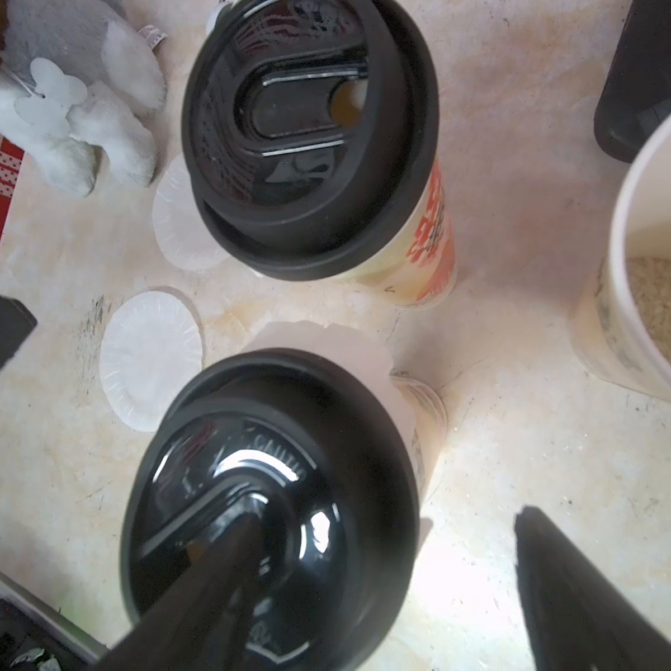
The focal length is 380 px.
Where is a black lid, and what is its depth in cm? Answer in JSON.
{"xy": [277, 441], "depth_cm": 9.6}
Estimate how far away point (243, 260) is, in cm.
12.3
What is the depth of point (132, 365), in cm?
35.9
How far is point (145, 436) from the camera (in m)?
0.35
